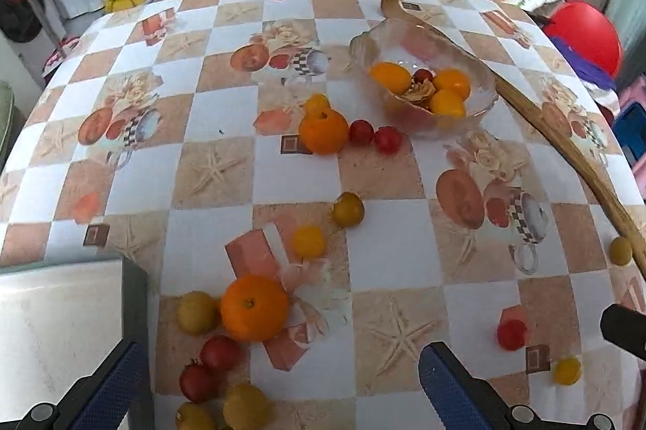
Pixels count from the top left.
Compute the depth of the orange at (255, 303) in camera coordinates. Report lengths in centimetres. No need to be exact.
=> 18 centimetres.
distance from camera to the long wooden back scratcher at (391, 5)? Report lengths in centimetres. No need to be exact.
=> That's 32 centimetres.
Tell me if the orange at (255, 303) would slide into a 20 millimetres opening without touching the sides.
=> no
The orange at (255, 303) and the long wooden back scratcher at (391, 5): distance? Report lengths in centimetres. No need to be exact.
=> Close to 40 centimetres.
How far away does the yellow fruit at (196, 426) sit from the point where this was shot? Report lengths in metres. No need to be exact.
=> Roughly 0.16 metres.
